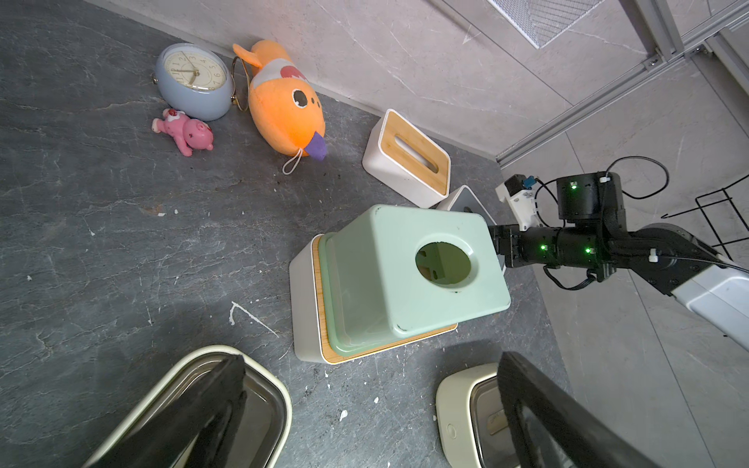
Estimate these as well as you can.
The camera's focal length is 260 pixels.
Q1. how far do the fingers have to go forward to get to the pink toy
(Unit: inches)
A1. Around 11.0 in to go.

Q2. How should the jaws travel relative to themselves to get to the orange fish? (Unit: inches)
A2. 4.7 in to the left, 2.9 in up and 12.3 in forward from the fingertips.

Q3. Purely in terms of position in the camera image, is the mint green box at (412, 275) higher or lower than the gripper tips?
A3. In the camera image, the mint green box at (412, 275) appears higher than the gripper tips.

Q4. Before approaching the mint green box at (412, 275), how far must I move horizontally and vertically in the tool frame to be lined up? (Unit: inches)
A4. The sideways and vertical offset from the gripper's axis to the mint green box at (412, 275) is 1.3 in to the right and 1.9 in down.

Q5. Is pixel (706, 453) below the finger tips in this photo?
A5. Yes.

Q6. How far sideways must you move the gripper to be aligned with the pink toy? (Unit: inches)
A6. 9.0 in to the left, roughly.

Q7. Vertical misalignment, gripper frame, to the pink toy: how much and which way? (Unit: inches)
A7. Around 1.4 in up, I think.

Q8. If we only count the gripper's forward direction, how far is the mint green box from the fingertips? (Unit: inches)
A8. 4.7 in more.

